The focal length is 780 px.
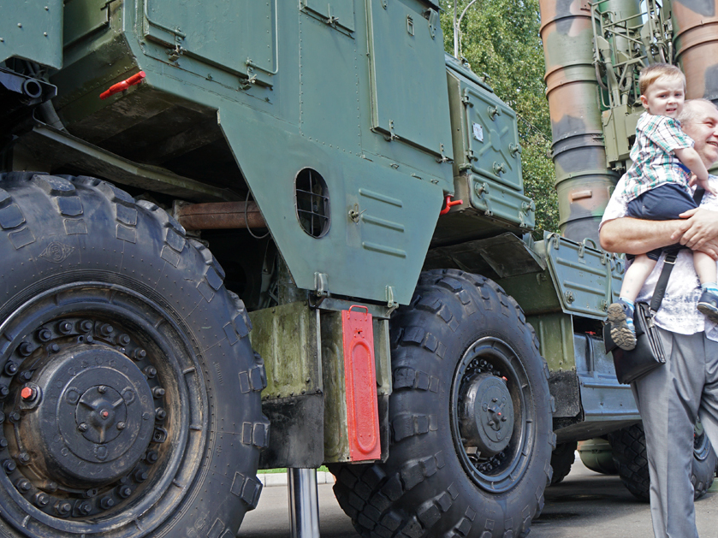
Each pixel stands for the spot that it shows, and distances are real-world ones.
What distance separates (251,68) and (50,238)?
135 centimetres

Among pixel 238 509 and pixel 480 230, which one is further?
pixel 480 230

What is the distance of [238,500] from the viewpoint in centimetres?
301

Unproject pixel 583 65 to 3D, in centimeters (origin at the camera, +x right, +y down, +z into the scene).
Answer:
(379, -344, 1302)

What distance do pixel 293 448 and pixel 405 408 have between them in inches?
29.4

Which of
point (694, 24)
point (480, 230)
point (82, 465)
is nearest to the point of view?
point (82, 465)

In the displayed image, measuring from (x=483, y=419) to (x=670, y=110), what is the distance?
2.05 metres

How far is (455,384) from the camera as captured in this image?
14.3 feet

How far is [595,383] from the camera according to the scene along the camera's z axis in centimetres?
613

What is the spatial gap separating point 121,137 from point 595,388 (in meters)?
4.17

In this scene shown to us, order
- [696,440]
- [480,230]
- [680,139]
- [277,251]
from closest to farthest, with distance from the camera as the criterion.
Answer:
[680,139] < [277,251] < [480,230] < [696,440]

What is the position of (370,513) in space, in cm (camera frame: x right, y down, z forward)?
(6, 129, 414)

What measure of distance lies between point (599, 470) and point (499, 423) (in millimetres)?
6351

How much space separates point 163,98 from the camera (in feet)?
10.6

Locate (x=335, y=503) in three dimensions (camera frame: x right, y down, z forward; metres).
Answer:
(-0.26, 2.57, 8.67)

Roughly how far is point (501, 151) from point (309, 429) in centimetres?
294

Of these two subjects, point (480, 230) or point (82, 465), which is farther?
point (480, 230)

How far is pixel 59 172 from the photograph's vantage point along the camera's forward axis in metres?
3.61

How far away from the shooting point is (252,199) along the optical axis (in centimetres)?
394

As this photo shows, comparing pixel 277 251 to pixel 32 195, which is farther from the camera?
pixel 277 251

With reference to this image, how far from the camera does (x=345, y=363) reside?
367 cm

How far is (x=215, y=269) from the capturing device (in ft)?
10.8

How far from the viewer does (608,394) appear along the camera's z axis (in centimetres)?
627
